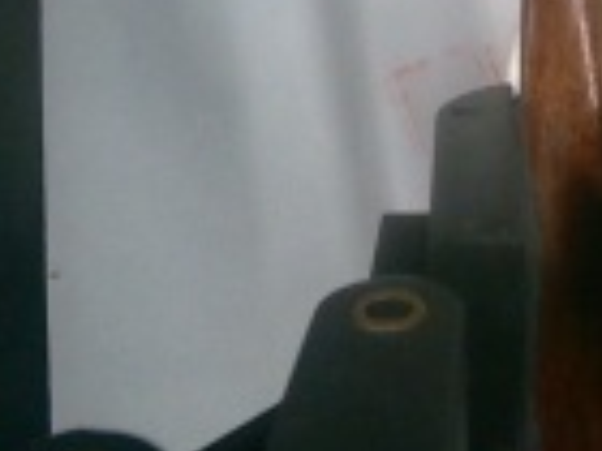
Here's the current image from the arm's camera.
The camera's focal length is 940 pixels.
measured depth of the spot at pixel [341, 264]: 22 cm
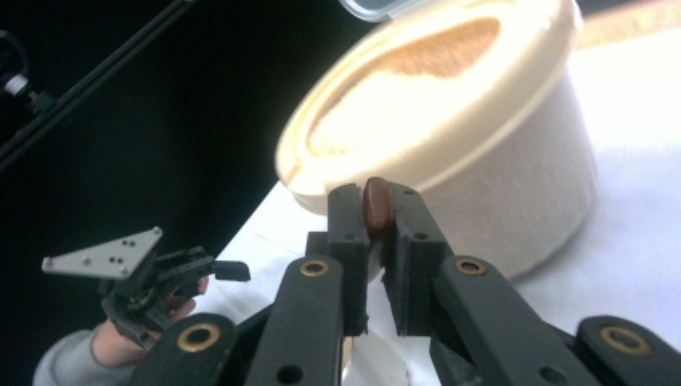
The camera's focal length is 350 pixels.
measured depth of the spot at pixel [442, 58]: 25 cm
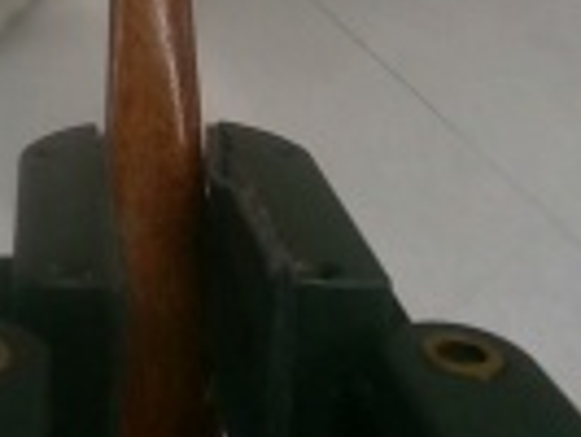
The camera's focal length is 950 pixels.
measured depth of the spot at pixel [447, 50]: 24 cm
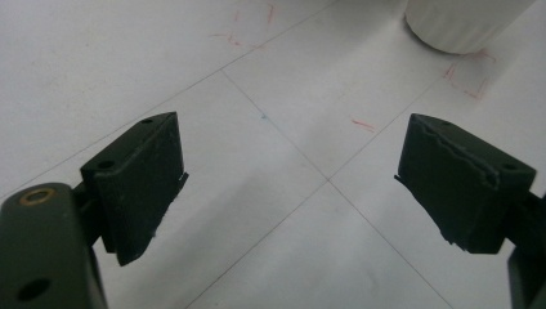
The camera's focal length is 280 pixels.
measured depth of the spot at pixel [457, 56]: 19 cm
